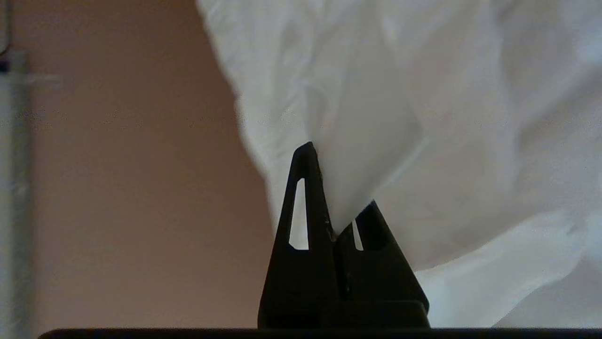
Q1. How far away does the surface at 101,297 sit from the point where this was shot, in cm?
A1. 100.6 centimetres

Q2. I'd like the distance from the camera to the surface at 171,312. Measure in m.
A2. 1.097 metres

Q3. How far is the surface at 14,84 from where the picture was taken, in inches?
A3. 36.5 inches

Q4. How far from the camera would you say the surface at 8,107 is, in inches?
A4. 36.1 inches

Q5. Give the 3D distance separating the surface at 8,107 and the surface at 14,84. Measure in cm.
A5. 7.5 centimetres

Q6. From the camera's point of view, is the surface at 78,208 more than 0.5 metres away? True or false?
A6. True

